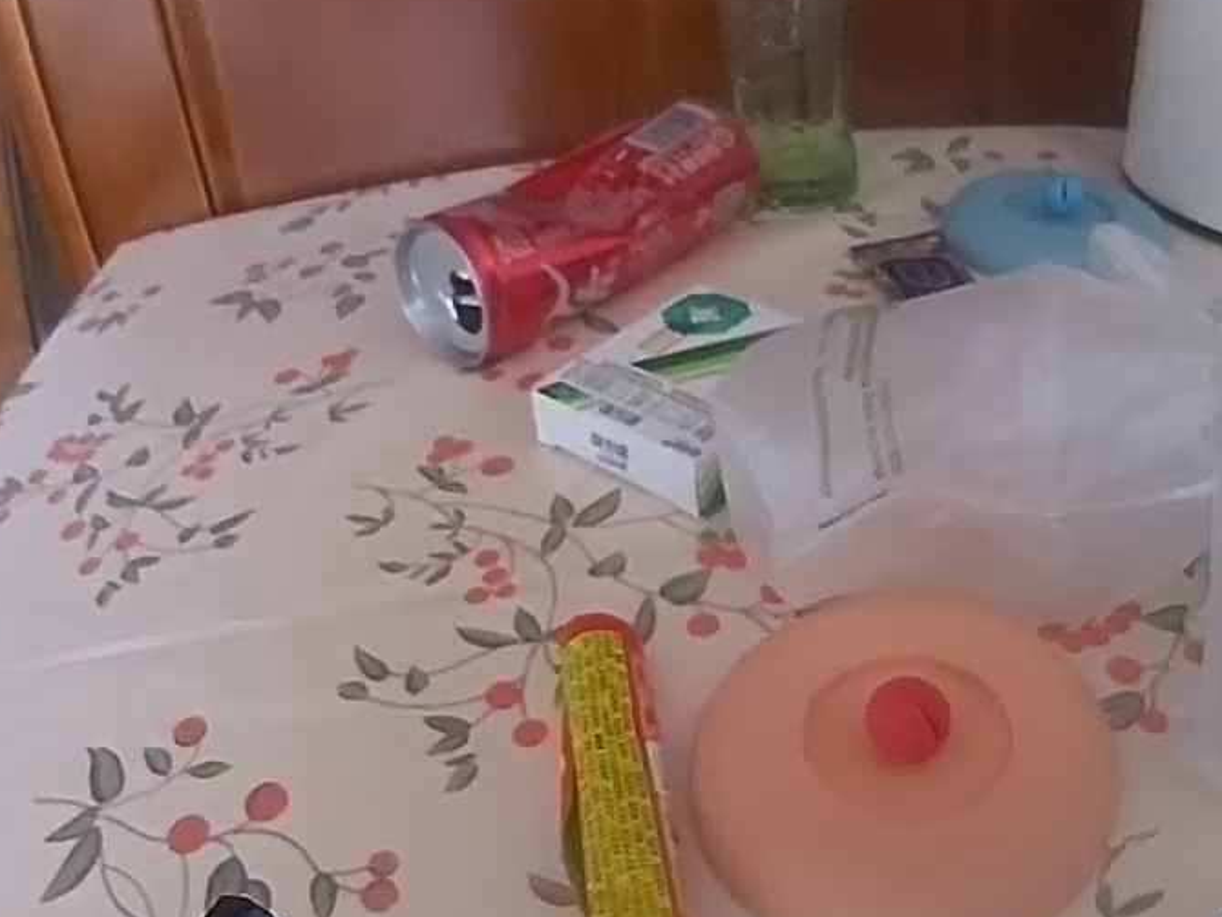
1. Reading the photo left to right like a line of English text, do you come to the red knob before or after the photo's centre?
after
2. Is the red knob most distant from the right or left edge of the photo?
left
